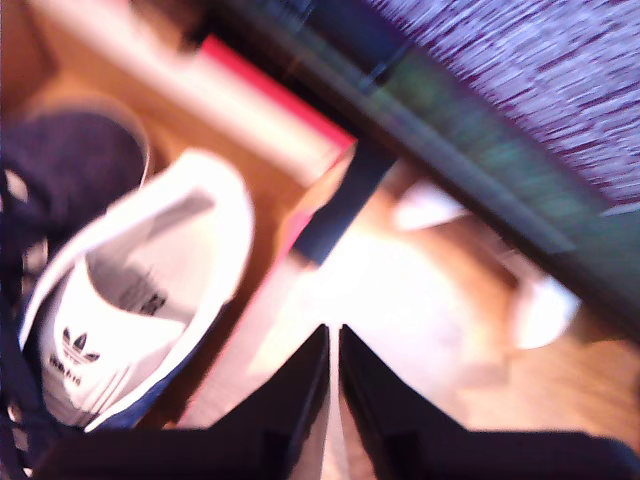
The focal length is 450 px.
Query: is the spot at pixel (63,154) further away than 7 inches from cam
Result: Yes.
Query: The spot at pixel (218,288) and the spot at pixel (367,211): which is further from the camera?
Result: The spot at pixel (367,211).
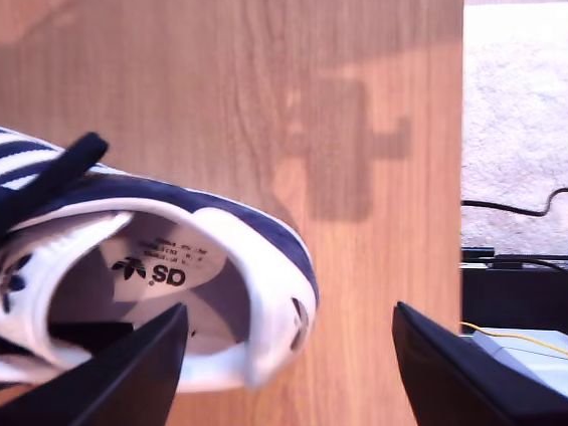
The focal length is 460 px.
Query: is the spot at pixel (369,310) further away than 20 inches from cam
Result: No.
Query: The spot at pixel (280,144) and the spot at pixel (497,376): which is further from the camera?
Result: The spot at pixel (280,144).
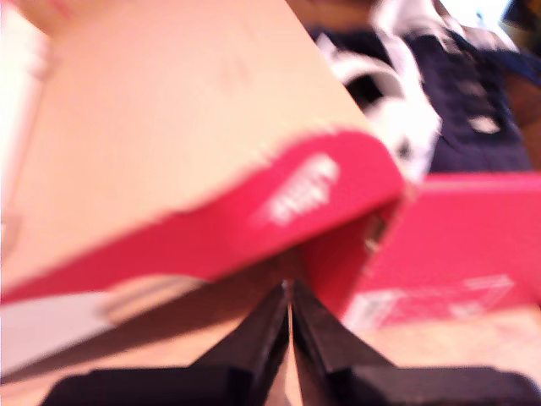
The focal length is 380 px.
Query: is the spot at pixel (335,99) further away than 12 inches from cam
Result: No.
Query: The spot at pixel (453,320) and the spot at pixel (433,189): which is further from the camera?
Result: The spot at pixel (453,320).
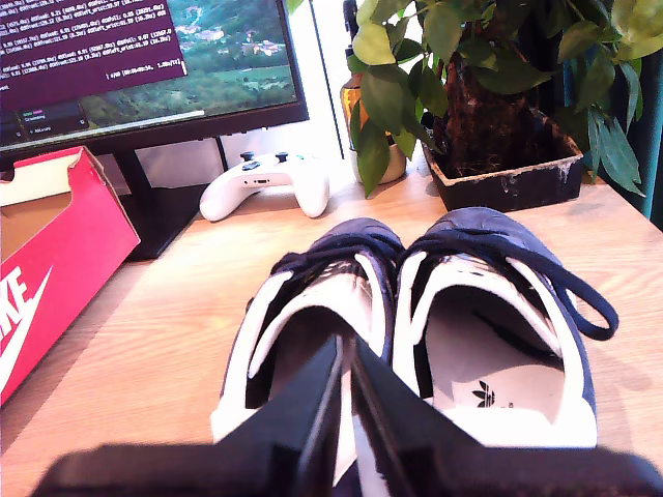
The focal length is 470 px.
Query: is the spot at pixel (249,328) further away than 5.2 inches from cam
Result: Yes.
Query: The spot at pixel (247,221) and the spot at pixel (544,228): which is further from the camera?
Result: The spot at pixel (247,221).
